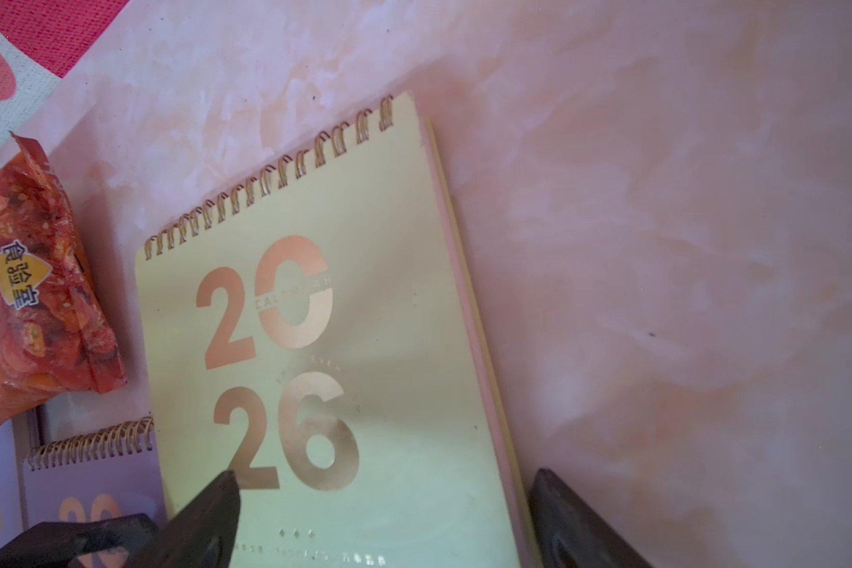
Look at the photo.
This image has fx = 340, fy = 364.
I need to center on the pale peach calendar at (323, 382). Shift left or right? Left.
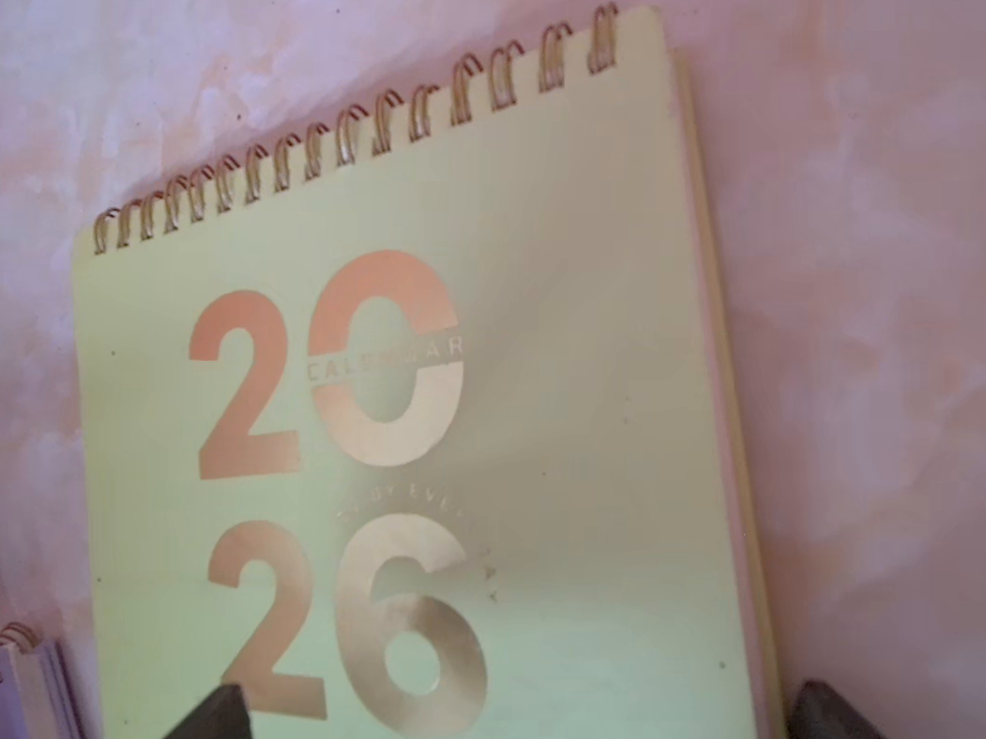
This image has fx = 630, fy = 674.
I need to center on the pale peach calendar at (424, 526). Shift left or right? Left.
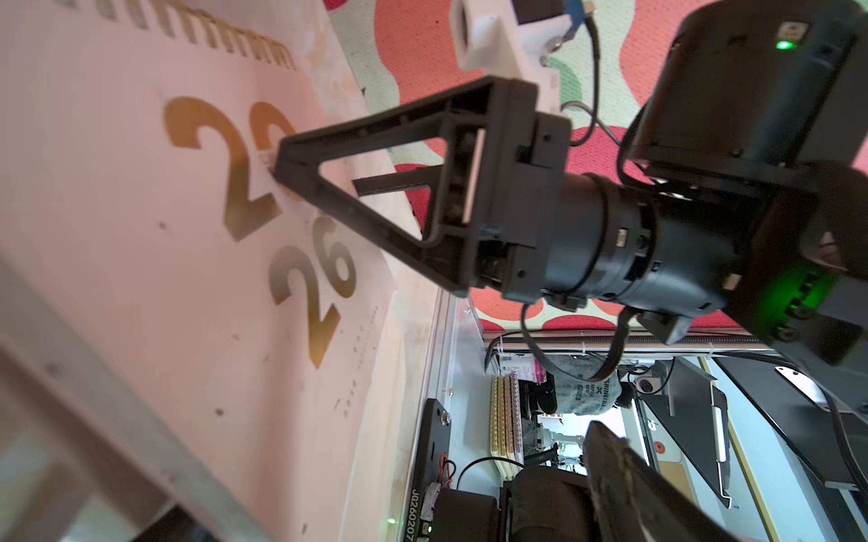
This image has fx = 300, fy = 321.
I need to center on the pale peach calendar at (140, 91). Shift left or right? Left.
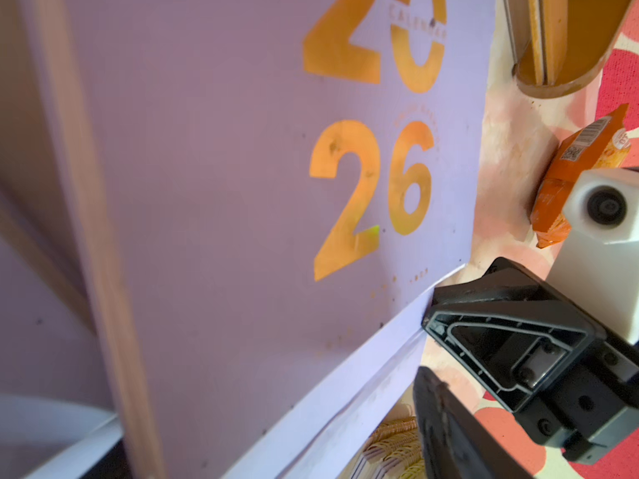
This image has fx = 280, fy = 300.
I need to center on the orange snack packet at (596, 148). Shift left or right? Right.
